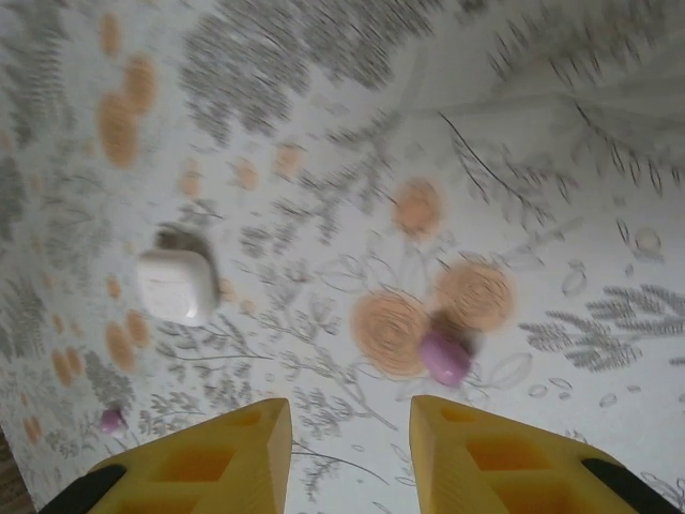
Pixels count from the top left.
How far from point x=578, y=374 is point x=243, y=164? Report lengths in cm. Approximately 16.9 cm.
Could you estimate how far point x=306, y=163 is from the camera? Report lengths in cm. Depth: 18.4 cm.
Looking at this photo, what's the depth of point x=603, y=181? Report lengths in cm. I'd estimate 12.3 cm.
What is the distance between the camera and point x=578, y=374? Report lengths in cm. Maybe 13.9 cm.
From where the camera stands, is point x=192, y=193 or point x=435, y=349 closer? Point x=435, y=349 sits closer.
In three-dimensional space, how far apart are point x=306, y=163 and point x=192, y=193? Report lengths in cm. Somewhere around 8.7 cm.
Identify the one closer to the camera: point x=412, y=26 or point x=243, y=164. That's point x=412, y=26.
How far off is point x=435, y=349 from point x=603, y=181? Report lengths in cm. ~7.8 cm
